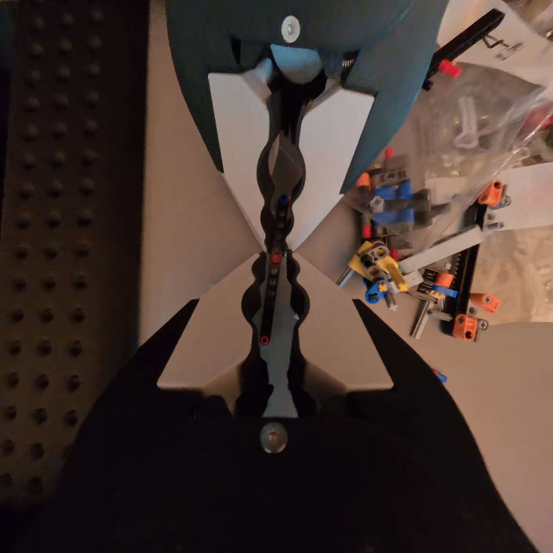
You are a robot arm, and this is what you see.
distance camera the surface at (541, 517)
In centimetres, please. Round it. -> 15 centimetres
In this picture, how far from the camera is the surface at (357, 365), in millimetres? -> 69 millimetres
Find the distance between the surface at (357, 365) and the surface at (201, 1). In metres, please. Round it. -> 0.12 metres
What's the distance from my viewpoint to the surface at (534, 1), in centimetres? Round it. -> 14 centimetres
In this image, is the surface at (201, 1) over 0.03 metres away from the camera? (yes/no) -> Yes
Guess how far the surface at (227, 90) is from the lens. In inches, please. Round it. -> 4 inches
